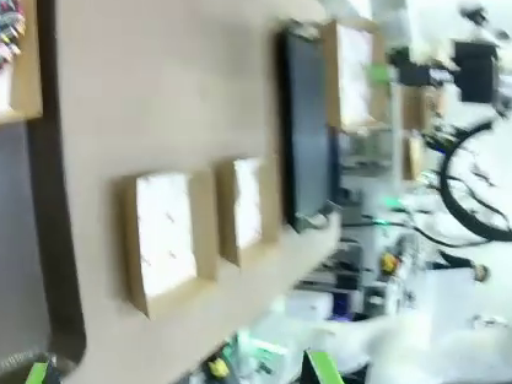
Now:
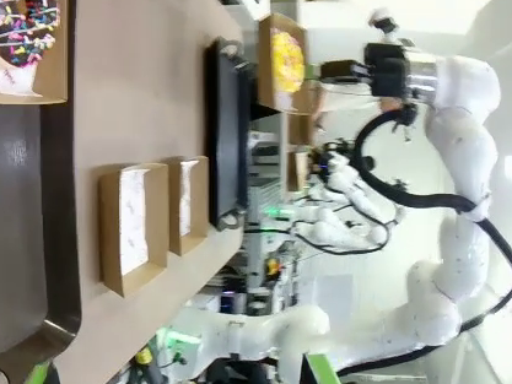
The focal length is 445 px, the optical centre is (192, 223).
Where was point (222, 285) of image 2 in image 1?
[333, 282]
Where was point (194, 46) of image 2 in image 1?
[261, 30]
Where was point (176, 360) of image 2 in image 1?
[261, 369]
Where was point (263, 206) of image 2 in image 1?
[377, 197]
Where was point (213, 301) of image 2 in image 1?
[322, 298]
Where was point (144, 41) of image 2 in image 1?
[180, 31]
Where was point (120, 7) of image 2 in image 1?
out of view
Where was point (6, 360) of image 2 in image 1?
out of view
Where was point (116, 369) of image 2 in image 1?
out of view
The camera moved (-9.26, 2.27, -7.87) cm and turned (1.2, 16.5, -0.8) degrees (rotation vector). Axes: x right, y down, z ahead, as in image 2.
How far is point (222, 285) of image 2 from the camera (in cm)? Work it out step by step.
Match in image 1: (333, 282)
Lens distortion: too large to triangulate
Estimated depth ≈ 281.4 cm
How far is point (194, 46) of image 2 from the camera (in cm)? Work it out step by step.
Match in image 1: (261, 30)
Lens distortion: too large to triangulate
Estimated depth ≈ 78.3 cm
